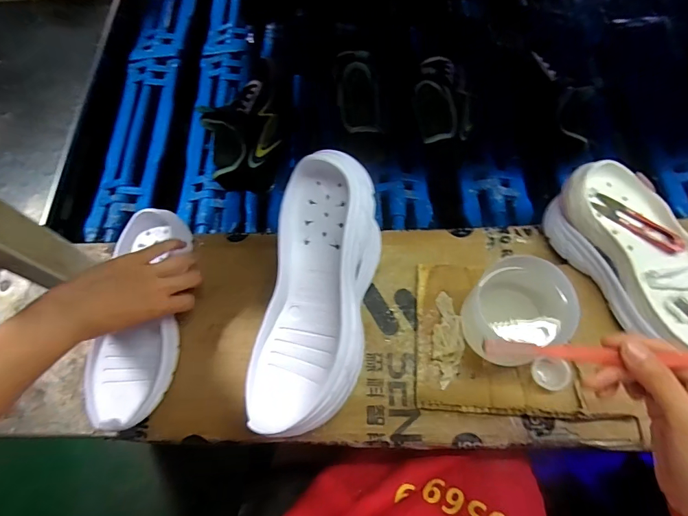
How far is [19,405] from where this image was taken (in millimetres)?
459

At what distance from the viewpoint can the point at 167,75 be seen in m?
0.71

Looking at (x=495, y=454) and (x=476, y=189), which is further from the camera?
(x=476, y=189)

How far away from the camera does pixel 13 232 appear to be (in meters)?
0.35

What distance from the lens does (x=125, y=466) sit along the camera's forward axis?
124.9cm

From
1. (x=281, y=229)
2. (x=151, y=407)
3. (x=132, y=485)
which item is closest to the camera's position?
(x=281, y=229)

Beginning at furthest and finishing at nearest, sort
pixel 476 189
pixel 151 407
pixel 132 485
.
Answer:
1. pixel 132 485
2. pixel 476 189
3. pixel 151 407

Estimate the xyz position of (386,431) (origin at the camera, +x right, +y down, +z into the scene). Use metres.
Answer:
(0.044, 0.182, 0.423)

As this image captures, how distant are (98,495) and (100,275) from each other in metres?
1.18

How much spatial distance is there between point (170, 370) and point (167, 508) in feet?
3.16

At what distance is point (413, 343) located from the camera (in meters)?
0.45

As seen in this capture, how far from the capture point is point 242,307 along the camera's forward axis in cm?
49.1

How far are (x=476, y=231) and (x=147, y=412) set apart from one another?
0.43 metres

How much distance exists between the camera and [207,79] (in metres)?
0.71

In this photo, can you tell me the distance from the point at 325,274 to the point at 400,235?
0.17 meters

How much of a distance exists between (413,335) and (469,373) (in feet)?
0.23

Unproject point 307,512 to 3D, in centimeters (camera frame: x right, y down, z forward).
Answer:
(-4.2, 29.2, 46.0)

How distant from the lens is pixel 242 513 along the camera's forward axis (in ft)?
1.81

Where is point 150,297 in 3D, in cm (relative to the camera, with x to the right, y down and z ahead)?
(-19.2, 3.9, 39.9)

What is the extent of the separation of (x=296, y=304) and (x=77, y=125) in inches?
19.78

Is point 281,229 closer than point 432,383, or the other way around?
point 281,229

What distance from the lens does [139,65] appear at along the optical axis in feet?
2.40

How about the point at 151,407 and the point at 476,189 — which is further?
the point at 476,189
